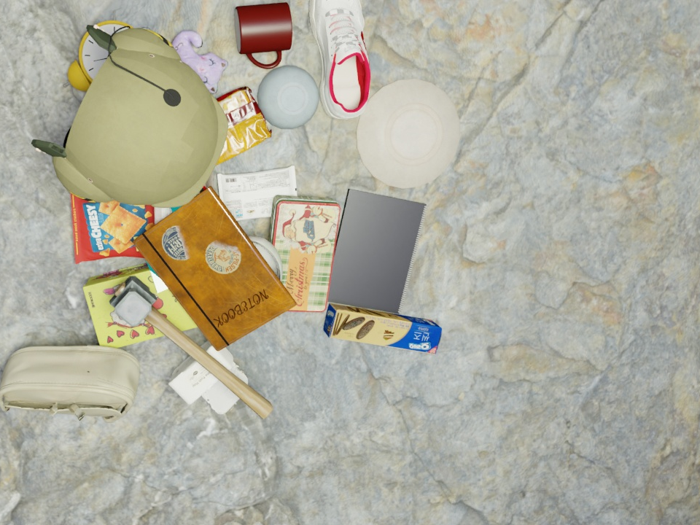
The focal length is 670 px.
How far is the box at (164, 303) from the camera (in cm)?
114.6
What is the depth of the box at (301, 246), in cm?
116.2
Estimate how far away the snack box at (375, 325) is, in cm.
122.1
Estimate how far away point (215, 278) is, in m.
1.070
